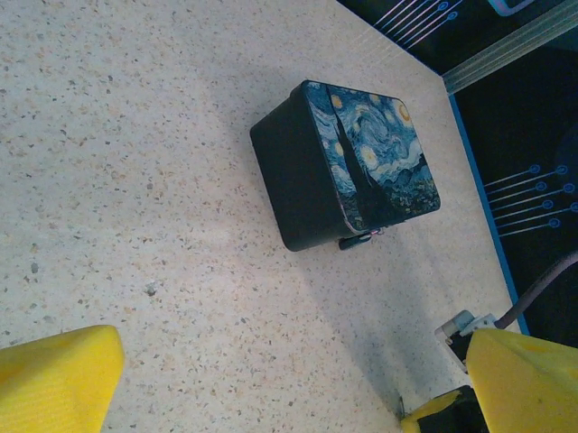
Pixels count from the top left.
Operator: Less than 0.2 m between the lens and the blue tin at column 361, row 171?
A: Yes
B: No
Robot: B
Operator: Say the depth of the surface at column 61, row 229.
A: 0.116 m
B: 0.202 m
C: 0.351 m
Robot: B
Operator: Please tell me the depth of the surface at column 290, row 213 as seen from the camera.
A: 0.299 m
B: 0.156 m
Robot: A
Operator: What distance is the surface at column 434, row 324 from the camera at?
A: 0.436 m
B: 0.057 m
C: 0.221 m
D: 0.112 m
Robot: A
Operator: What distance separates the surface at column 242, row 42 from the camera?
A: 0.213 m
B: 0.358 m
Robot: B
